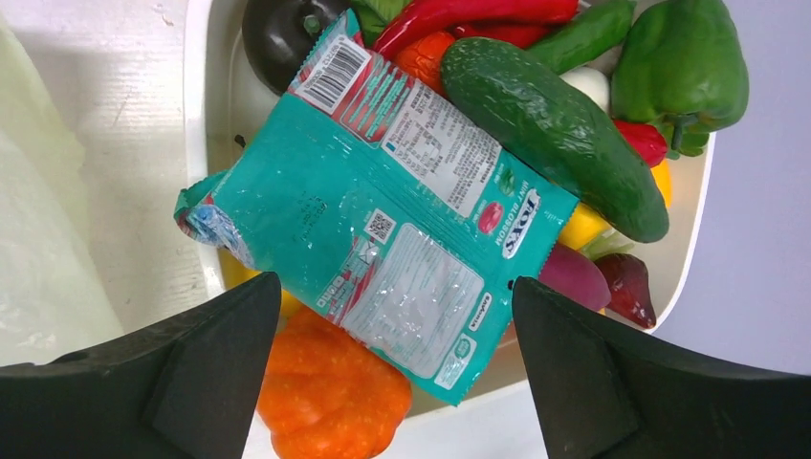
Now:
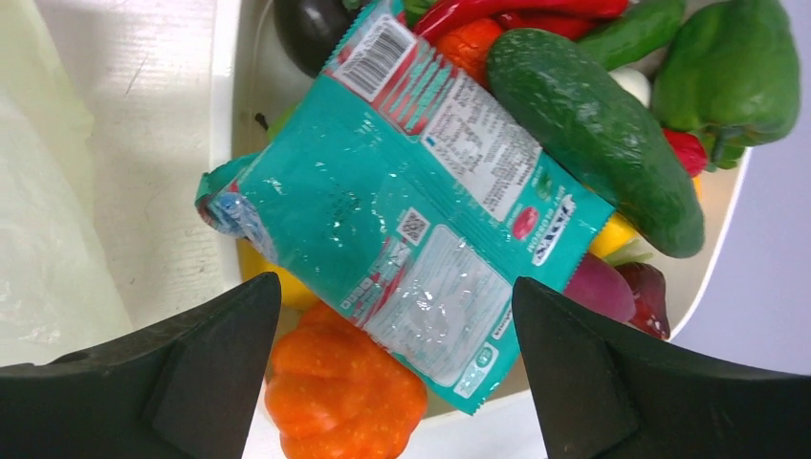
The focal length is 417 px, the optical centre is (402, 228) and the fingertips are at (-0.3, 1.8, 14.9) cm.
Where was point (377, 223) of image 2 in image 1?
[345, 225]
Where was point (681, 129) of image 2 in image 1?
[639, 121]
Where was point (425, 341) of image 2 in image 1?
[400, 335]
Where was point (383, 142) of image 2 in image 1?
[345, 150]
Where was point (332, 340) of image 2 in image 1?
[312, 339]
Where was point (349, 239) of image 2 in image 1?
[319, 241]
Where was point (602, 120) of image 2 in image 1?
[550, 115]
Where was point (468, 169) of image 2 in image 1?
[429, 170]
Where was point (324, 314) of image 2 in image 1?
[307, 314]
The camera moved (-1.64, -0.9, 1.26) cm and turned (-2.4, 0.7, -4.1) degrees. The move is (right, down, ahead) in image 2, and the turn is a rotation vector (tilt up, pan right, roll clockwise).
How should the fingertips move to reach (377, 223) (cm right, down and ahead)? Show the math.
Match in image 1: (345, 225)
Lens distortion: small
Without the rotation = (345, 225) rotated by (2.4, -0.7, 4.1) degrees = (341, 203)
Shift in x = 341 - 377 = -36 px
Pixels from centre = 341 - 402 = -61 px
Depth = (focal length * move right - pixels from centre * move ahead) / shift = (417 * (-1.64) - (-61) * 1.26) / (-36) = (-683.88 - (-76.86)) / (-36) = -607.02 / (-36) = 16.9 cm
Right of the camera = (x - centre x) * depth / focal length = (377 - 402) * 16.9 / 417 = -1.0 cm
Down from the camera = (y - centre y) * depth / focal length = (223 - 228) * 16.9 / 417 = -0.2 cm
Offset = (right, down, depth) - fingertips = (-1.0, -0.2, 16.9) - (-0.3, 1.8, 14.9) = (-0.7, -2.0, 2.0) cm
Between the fingers? no
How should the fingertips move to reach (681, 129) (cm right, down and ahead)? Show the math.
Match in image 1: (639, 121)
Lens distortion: small
Without the rotation = (639, 121) rotated by (2.4, -0.7, 4.1) degrees = (642, 120)
Shift in x = 642 - 681 = -39 px
Pixels from centre = 642 - 402 = 240 px
Depth = (focal length * move right - pixels from centre * move ahead) / shift = (417 * (-1.64) - 240 * 1.26) / (-39) = (-683.88 - 302.4) / (-39) = -986.28 / (-39) = 25.3 cm
Right of the camera: about 17.2 cm
Down from the camera: about -6.1 cm
Offset = (right, down, depth) - fingertips = (17.2, -6.1, 25.3) - (-0.3, 1.8, 14.9) = (17.5, -7.9, 10.4) cm
Between the fingers? no
